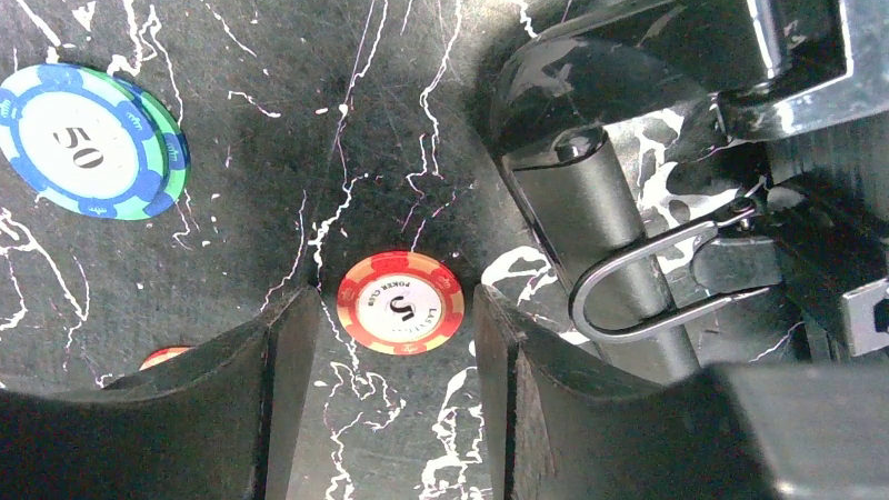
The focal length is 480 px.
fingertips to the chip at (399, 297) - 3 mm
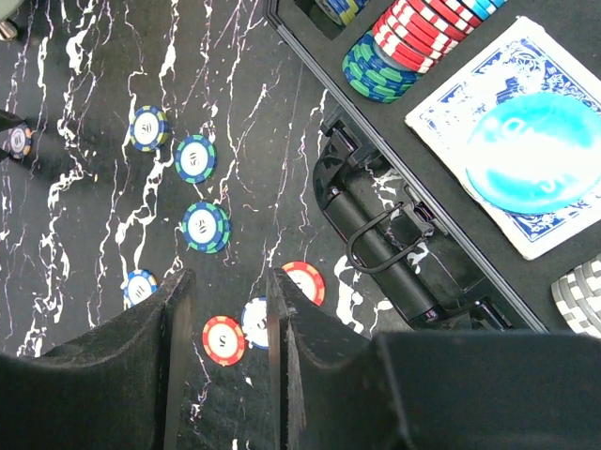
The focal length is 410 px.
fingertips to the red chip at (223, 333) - 192 mm
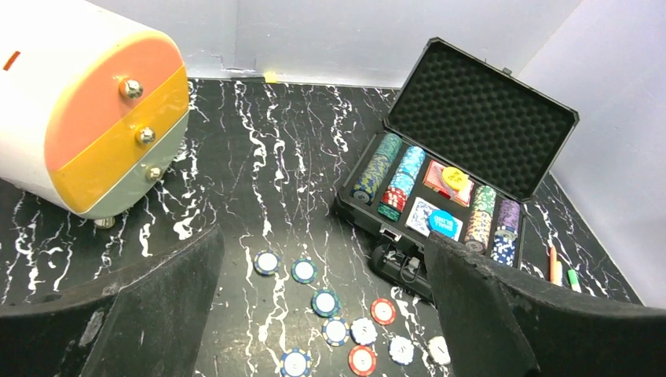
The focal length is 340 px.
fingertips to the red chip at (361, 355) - 391 mm
